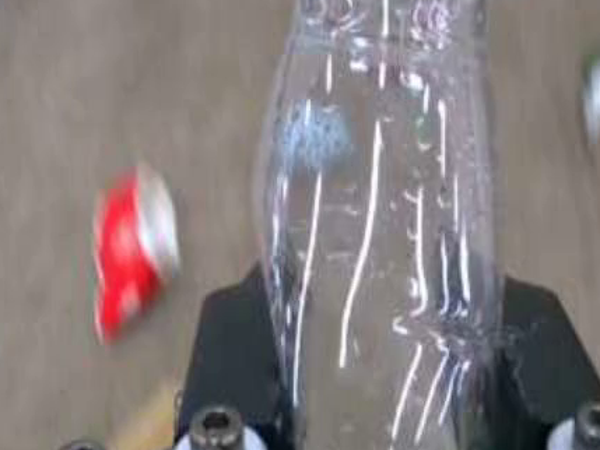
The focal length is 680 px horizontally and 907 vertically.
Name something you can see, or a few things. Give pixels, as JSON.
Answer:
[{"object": "clear green-labelled bottle", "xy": [383, 248]}]

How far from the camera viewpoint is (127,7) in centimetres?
112.5

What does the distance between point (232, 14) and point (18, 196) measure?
373 millimetres

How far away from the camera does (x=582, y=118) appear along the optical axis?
81.4 cm

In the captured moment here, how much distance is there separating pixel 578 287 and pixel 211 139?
48.3 centimetres

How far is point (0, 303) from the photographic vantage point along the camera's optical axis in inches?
33.12

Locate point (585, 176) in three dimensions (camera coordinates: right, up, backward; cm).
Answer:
(32.2, 4.0, -76.7)

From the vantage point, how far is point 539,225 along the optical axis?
0.744 metres

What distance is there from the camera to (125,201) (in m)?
0.822

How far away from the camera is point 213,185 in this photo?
87.7cm

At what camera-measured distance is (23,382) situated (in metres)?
0.772

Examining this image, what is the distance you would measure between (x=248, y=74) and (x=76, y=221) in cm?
28.2

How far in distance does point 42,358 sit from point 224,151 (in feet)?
0.981

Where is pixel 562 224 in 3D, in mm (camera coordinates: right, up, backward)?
(287, 0, -738)

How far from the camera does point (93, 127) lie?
987 millimetres
